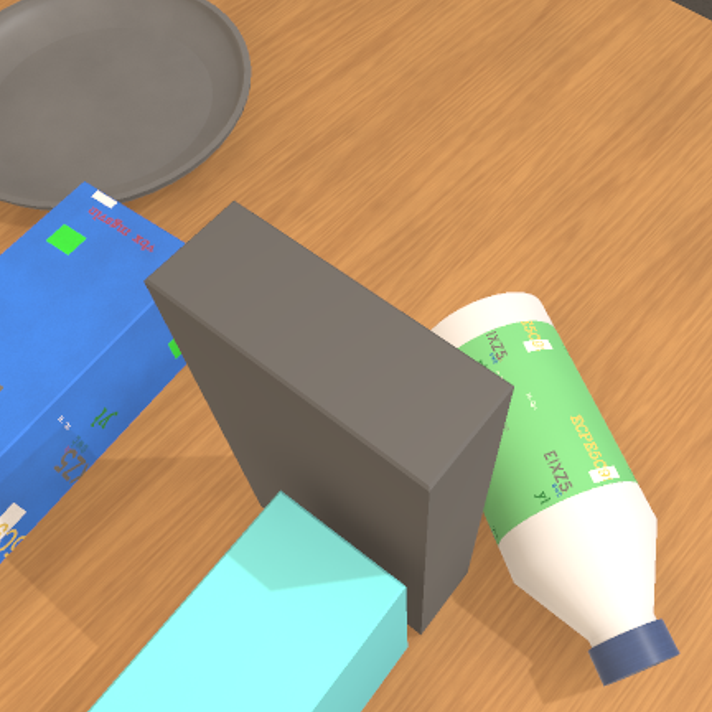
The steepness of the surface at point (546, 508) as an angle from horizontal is 28 deg.
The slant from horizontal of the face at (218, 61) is 23 deg.
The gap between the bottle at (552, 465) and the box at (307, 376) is 0.4 inches.
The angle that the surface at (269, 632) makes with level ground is 0 deg.
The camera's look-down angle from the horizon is 61 deg.
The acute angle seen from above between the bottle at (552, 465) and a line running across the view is 71 deg.
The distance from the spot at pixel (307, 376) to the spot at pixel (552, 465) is 5.5 inches.
